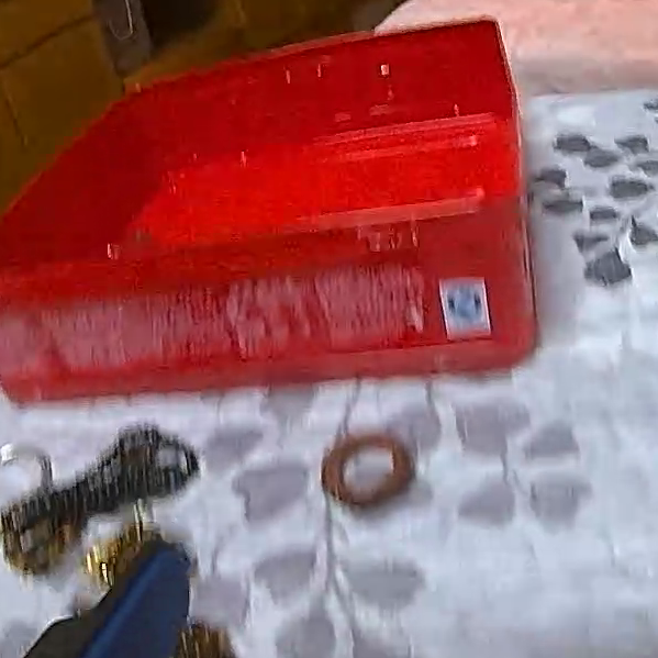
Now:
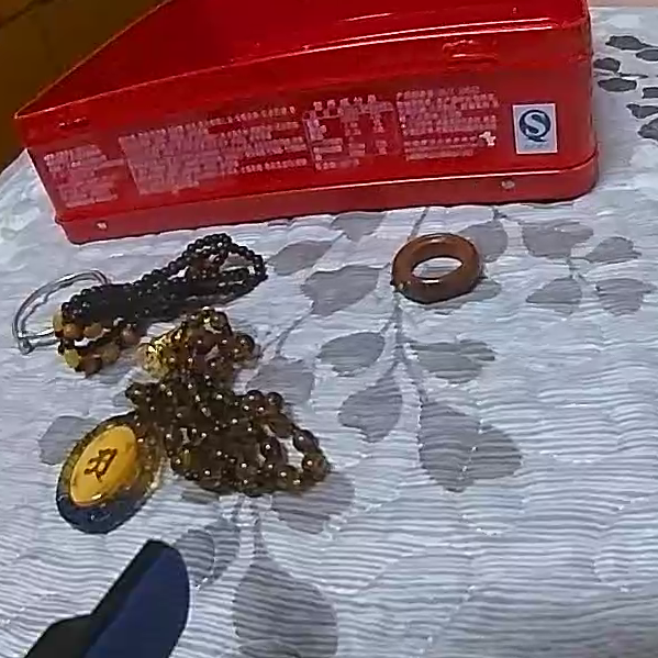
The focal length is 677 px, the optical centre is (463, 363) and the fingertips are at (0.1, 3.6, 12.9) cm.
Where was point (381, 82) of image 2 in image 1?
[302, 267]
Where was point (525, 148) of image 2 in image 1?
[456, 326]
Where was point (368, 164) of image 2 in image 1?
[294, 346]
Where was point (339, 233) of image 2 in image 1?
[271, 419]
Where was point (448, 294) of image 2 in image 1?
[379, 499]
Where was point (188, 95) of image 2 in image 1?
[112, 273]
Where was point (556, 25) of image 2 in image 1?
[480, 206]
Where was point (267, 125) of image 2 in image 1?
[191, 306]
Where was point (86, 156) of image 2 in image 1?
[14, 329]
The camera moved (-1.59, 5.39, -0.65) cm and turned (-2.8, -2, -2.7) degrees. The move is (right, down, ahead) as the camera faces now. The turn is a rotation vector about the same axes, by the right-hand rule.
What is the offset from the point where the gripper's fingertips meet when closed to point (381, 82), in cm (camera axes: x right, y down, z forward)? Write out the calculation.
In image 1: (302, 267)
Lens distortion: too large to triangulate
Estimated depth ≈ 22.0 cm
Right of the camera ≈ -2.8 cm
Down from the camera ≈ -9.8 cm
From the fingertips = (right, down, depth) − fingertips = (-2.8, -9.8, 22.0) − (0.1, 3.6, 12.9) = (-2.9, -13.4, 9.1) cm
Between the fingers? no
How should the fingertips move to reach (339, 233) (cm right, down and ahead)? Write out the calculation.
In image 1: (271, 419)
Lens distortion: small
With the camera's turn undone = (271, 419) rotated by (2.8, 2, 2.7) degrees = (295, 377)
Disparity in y = 377 − 233 = 144 px
Pixels from centre = 377 − 363 = 14 px
Depth = (focal length × move down − pixels from centre × move ahead) / disparity = (677 × 5.39 − 14 × (-0.65)) / 144 = (3649.03 − (-9.1)) / 144 = 3658.13 / 144 = 25.4 cm
Right of the camera = (x − centre x) × depth / focal length = (339 − 463) × 25.4 / 677 = -4.7 cm
Down from the camera = (y − centre y) × depth / focal length = (233 − 363) × 25.4 / 677 = -4.9 cm
From the fingertips = (right, down, depth) − fingertips = (-4.7, -4.9, 25.4) − (0.1, 3.6, 12.9) = (-4.8, -8.5, 12.5) cm
Between the fingers? no
